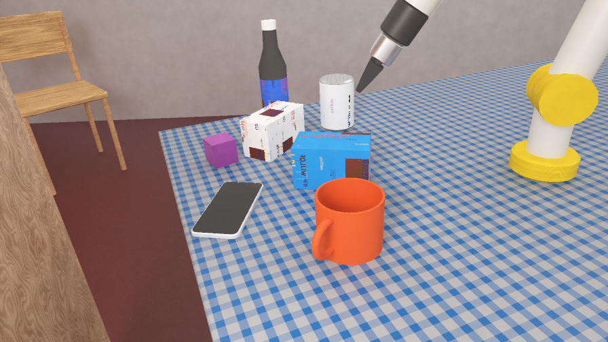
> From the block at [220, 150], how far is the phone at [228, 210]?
6.8 inches.
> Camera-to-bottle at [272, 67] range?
33.7 inches.
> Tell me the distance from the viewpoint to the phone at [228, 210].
24.5 inches.
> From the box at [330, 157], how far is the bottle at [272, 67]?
12.0 inches.
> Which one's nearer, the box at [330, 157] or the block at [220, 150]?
The box.
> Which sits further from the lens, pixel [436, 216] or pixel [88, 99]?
Pixel [88, 99].
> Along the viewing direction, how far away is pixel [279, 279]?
19.5 inches.
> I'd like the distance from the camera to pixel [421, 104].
40.3 inches.
